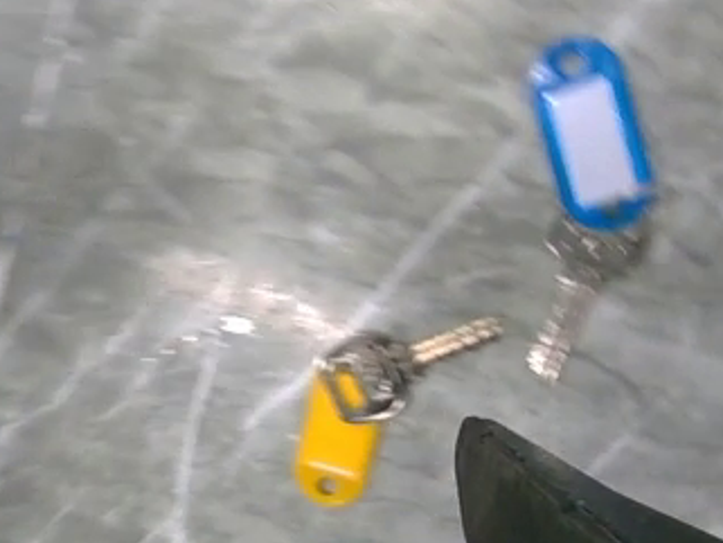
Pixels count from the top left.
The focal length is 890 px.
range to the yellow tag at pixel (x=336, y=449) from gripper tips (centimetres) = 12.2
the blue tag at pixel (x=586, y=111) lateral offset from jaws (centimetres) = 9.3 to the right
remaining stroke from the fingertips to the blue tag at pixel (x=586, y=111) (centimetres) = 10.4
